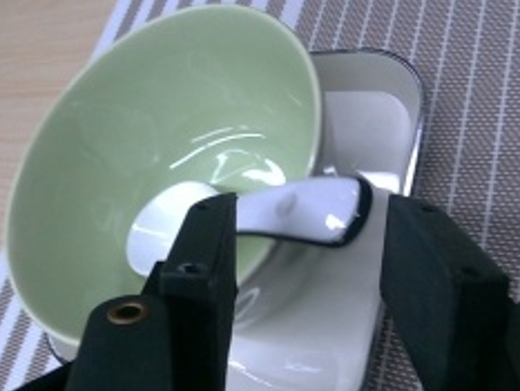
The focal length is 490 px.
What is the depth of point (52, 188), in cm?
18.7
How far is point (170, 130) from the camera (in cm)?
20.7
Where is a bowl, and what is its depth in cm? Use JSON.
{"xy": [193, 106], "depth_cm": 20.1}
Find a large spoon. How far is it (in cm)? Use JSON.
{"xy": [311, 211], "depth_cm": 11.0}
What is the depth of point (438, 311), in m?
0.075
